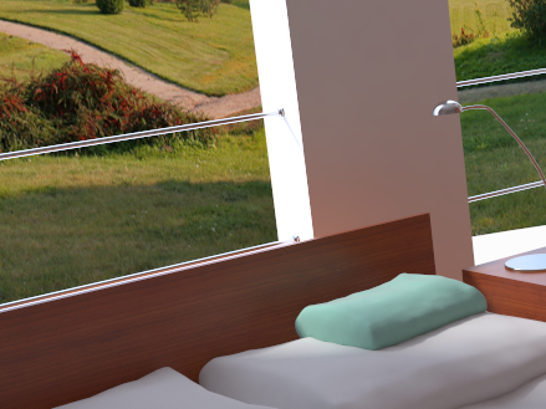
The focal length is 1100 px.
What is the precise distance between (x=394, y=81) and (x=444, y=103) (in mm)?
525

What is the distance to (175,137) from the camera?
484 cm

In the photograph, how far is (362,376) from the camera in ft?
6.69

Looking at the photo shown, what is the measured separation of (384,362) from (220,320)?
47 cm

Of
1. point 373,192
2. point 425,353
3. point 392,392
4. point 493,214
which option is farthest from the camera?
point 493,214

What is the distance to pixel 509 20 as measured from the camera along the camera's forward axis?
17.0 ft

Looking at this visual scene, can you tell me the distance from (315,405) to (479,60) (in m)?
3.49

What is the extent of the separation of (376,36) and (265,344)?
895mm

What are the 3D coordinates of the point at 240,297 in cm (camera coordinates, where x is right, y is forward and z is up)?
(-7, 245, -20)

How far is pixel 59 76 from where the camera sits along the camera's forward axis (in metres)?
4.61

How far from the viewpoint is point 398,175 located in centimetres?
294

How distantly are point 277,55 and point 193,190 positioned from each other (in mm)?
2133

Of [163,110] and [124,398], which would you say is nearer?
[124,398]

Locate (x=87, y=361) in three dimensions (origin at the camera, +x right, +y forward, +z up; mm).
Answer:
(-376, 2285, -318)

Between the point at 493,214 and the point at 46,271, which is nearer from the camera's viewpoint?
the point at 46,271

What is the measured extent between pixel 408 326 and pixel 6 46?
280 cm

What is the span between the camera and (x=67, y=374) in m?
2.27

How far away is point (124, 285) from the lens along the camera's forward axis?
2.31m

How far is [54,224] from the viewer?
183 inches

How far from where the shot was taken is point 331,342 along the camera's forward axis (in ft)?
7.52

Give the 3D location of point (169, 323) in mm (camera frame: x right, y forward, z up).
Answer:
(-218, 2370, -253)

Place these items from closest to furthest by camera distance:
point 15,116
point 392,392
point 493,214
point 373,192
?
point 392,392, point 373,192, point 15,116, point 493,214

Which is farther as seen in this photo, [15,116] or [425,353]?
[15,116]
